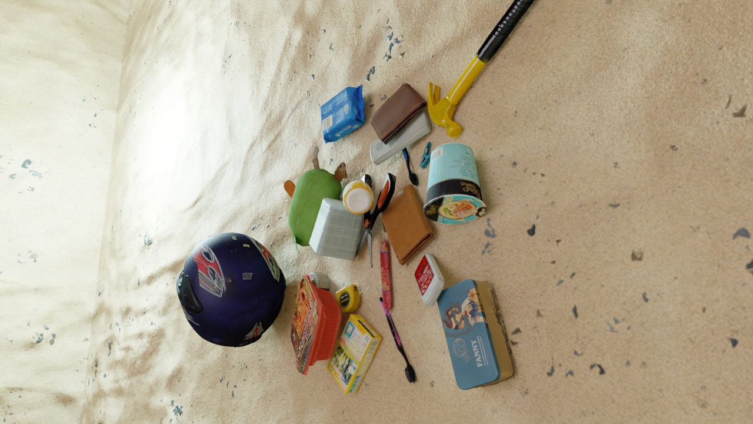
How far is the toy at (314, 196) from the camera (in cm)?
128.2
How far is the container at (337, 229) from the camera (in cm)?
117.6
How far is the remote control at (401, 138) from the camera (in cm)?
113.4
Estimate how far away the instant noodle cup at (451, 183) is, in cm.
97.0
